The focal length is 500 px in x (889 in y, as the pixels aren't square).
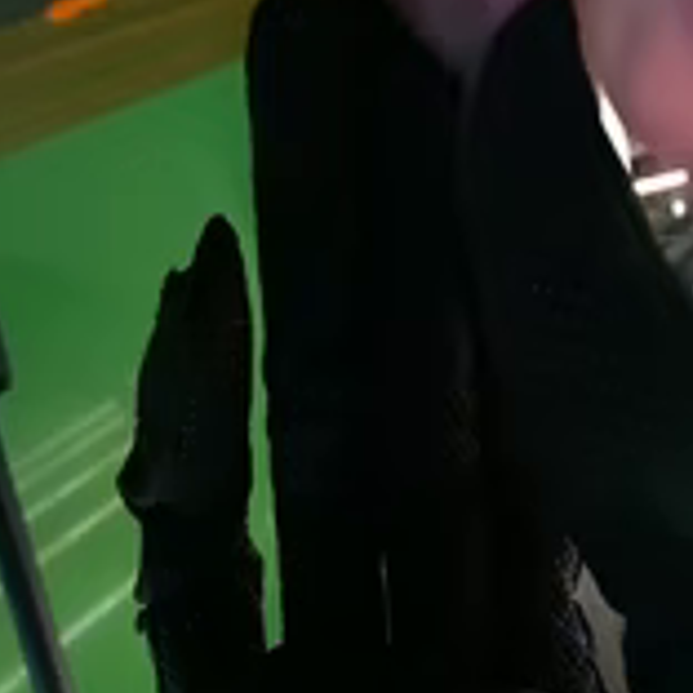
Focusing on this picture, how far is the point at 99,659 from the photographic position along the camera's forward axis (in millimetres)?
1081

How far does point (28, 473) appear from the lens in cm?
99.8

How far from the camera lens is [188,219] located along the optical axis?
116.6cm

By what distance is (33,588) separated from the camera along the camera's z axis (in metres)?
0.32

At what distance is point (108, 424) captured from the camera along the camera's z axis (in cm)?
107.3
